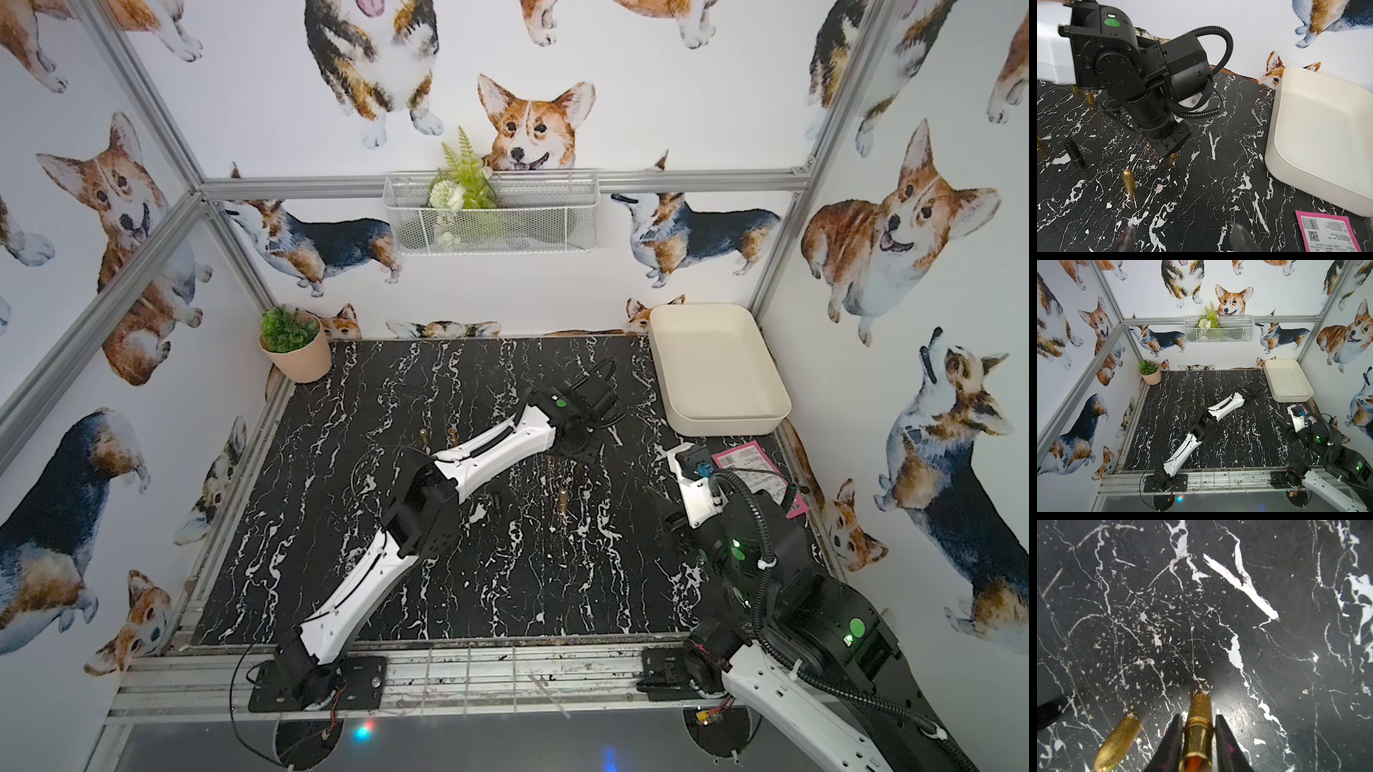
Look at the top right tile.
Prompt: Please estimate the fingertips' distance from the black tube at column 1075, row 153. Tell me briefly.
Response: The black tube at column 1075, row 153 is 14 in away.

